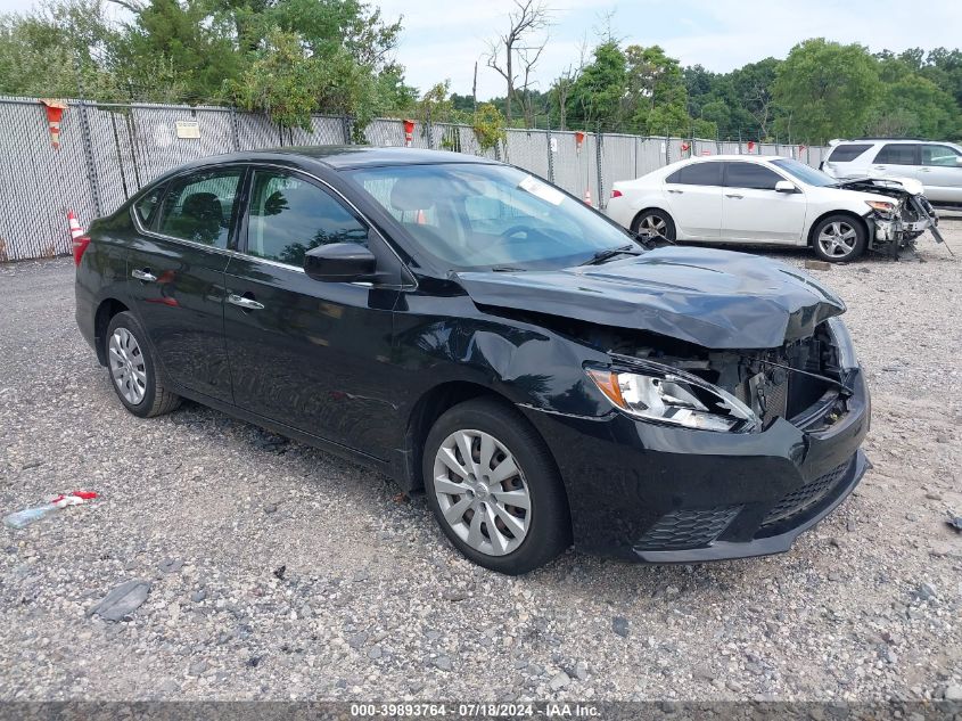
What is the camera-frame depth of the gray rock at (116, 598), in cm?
316.6
